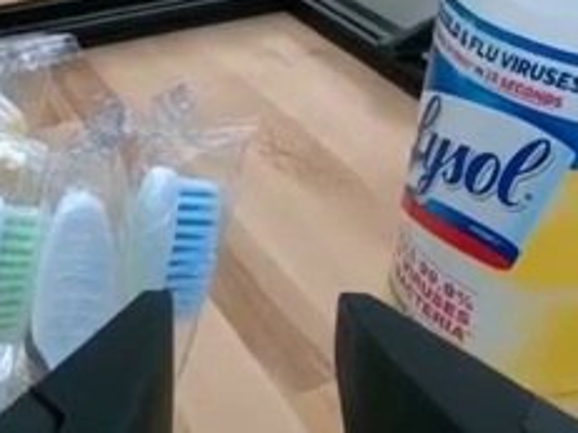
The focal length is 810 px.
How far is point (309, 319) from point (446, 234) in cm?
13.0

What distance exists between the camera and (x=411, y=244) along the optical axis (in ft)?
1.013

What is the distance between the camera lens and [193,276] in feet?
0.509

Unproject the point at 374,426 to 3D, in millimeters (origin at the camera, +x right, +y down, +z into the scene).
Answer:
(9, 23, 91)

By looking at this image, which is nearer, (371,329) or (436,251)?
(371,329)

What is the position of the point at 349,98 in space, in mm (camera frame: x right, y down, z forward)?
(41, -84, 589)

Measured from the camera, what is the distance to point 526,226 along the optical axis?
0.262m

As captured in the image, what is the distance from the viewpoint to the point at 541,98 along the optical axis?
23.9 cm

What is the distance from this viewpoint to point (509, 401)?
0.077m

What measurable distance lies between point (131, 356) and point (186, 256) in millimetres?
70

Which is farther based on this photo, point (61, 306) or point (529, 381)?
point (529, 381)

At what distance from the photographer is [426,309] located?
1.013 feet

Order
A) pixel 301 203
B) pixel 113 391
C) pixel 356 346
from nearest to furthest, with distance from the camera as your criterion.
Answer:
pixel 113 391 → pixel 356 346 → pixel 301 203

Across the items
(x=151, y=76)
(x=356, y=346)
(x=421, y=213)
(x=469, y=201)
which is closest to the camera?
(x=356, y=346)

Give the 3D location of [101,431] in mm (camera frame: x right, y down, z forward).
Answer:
(-16, 18, 67)

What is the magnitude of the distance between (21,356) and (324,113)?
43.5 centimetres

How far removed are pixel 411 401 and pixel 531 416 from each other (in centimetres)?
1.1

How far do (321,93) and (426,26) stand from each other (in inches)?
3.59

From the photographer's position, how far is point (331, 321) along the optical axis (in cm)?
40.1

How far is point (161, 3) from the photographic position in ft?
2.232

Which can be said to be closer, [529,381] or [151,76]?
[529,381]

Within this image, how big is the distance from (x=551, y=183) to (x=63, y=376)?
0.654 ft

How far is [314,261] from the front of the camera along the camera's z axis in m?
0.437
